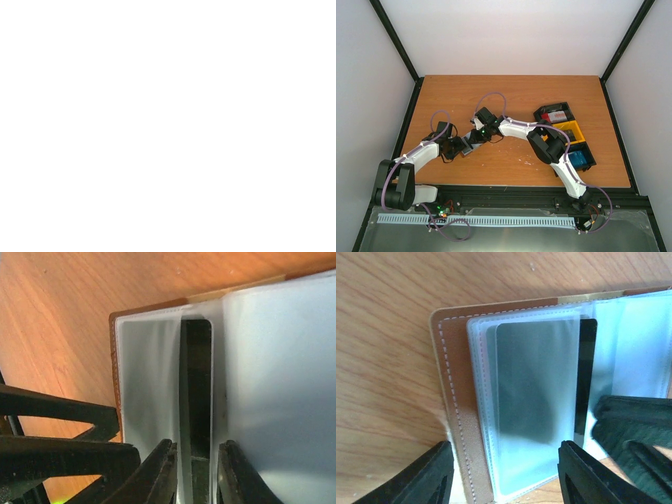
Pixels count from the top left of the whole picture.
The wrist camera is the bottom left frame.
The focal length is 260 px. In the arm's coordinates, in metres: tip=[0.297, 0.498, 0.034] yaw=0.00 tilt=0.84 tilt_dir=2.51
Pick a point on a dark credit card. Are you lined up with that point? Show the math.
Dark credit card: pixel (198, 389)
Spot straight below the gripper: (212, 445)
Error right in the image: about -0.006 m
Error up in the image: about 0.021 m
Image right, in the arm's axes = (cos(yaw), sin(yaw)) = (cos(0.00), sin(0.00)) = (1.000, 0.000)
Image up, in the arm's axes = (-sin(yaw), cos(yaw)) = (0.000, 1.000)
Move = error right * image right + error up * image up = -0.006 * (1.000, 0.000) + 0.021 * (0.000, 1.000) = (-0.006, 0.021) m
Goal = tip + move = (0.297, 0.498) + (-0.006, 0.021) = (0.291, 0.519) m
Distance to move = sqrt((-0.006)^2 + 0.021^2) = 0.022 m
Lined up (within 0.02 m)? 0.022 >= 0.02, so no
